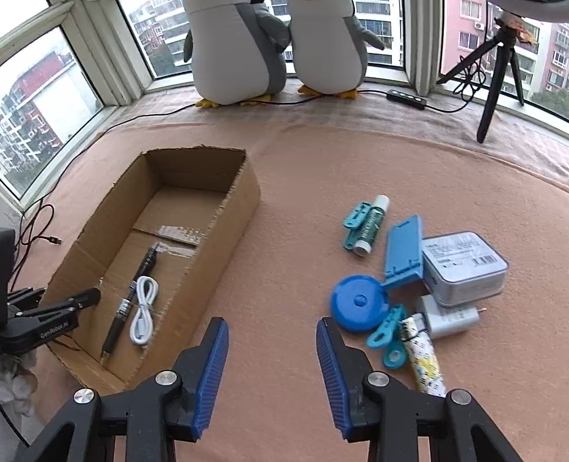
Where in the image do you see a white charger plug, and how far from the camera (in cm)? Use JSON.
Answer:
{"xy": [449, 319], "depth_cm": 18.7}

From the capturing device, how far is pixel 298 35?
1.220ft

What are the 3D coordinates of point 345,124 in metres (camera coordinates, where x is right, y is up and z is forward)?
(0.090, 0.158, 0.392)

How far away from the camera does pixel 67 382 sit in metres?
0.218

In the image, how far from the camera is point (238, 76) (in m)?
0.429

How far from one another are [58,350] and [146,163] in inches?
9.95

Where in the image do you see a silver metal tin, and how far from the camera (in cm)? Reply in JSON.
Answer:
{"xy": [465, 266], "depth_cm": 18.8}

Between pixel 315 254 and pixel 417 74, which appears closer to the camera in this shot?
pixel 315 254

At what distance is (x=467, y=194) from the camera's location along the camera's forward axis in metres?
0.281

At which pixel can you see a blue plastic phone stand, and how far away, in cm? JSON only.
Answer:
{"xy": [405, 250], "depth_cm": 22.9}

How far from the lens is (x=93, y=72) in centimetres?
53.8

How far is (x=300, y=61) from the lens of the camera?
1.338 ft

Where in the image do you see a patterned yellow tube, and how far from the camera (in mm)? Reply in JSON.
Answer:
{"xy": [424, 360], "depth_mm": 176}

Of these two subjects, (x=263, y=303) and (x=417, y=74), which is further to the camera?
(x=417, y=74)

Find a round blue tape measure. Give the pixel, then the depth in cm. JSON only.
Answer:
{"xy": [360, 301], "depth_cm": 22.1}

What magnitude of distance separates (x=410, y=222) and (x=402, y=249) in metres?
0.031

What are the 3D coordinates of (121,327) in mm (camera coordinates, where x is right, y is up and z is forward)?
(-168, -98, 244)

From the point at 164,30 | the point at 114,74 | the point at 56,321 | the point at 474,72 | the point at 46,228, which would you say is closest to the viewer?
the point at 56,321

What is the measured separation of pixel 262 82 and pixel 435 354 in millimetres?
461

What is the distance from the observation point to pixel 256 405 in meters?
0.194

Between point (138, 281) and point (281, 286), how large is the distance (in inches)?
5.69

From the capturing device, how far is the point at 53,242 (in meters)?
0.356

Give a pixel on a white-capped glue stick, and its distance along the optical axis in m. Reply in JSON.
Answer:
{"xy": [371, 228], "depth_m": 0.259}
